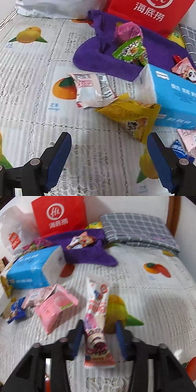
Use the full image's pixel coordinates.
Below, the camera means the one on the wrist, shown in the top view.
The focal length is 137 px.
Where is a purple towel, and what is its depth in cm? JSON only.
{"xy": [94, 56], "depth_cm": 22.2}
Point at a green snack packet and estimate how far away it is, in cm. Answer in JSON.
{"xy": [131, 51], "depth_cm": 25.6}
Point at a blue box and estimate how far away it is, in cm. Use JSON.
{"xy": [176, 98], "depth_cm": 20.1}
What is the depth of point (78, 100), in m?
0.188
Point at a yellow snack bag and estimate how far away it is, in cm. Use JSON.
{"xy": [131, 116], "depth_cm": 17.6}
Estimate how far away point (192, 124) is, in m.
0.236
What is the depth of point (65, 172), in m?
0.144
